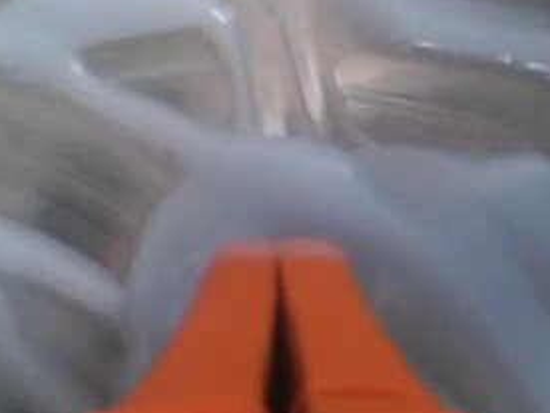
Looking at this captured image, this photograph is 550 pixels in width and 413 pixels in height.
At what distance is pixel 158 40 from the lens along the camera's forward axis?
0.119 m

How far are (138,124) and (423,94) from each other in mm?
36

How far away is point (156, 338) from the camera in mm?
124

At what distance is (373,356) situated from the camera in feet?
0.313

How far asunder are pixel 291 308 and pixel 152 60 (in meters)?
0.036

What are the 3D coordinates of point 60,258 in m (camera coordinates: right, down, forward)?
(-0.026, 0.006, 0.121)

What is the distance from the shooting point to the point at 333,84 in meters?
0.123

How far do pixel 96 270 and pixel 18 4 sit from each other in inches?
1.32

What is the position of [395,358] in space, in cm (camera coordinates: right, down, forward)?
(1.1, 1.4, 9.4)

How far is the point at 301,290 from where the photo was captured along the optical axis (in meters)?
0.107

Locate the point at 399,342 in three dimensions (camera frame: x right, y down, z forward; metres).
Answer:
(0.016, 0.017, 0.128)

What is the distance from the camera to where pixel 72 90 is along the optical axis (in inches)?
4.67

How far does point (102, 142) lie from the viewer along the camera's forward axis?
12.0 cm

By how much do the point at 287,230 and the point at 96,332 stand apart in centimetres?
2.6

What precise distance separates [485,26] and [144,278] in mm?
53

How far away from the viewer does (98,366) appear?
0.123m

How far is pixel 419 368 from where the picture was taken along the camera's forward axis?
128 millimetres

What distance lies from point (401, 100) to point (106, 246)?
41 millimetres
